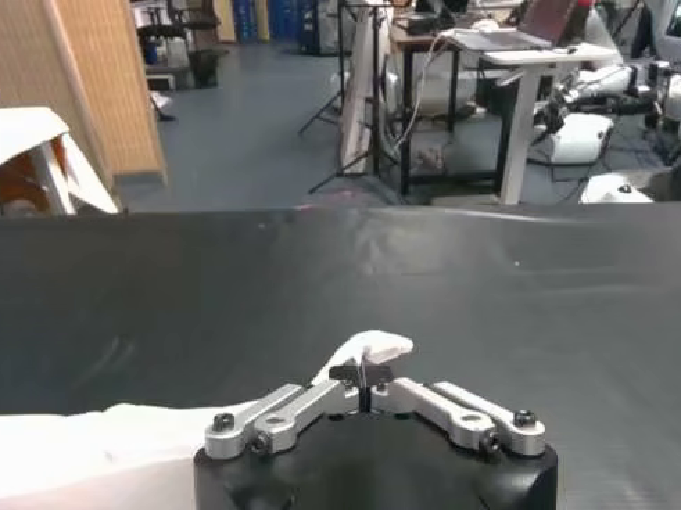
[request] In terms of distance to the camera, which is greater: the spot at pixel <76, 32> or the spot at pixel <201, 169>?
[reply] The spot at pixel <201, 169>
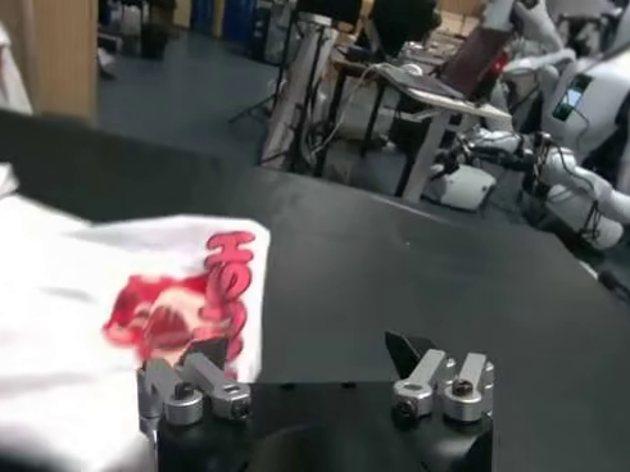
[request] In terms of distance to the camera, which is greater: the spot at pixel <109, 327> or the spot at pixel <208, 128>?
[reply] The spot at pixel <208, 128>
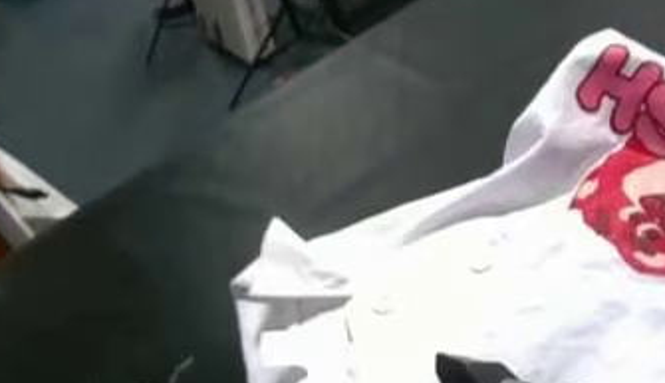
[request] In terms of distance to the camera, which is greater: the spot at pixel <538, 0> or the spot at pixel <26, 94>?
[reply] The spot at pixel <26, 94>
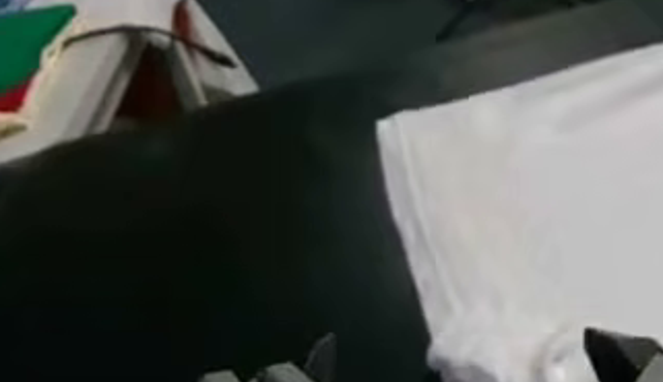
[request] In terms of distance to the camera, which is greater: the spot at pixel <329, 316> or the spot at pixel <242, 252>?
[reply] The spot at pixel <242, 252>
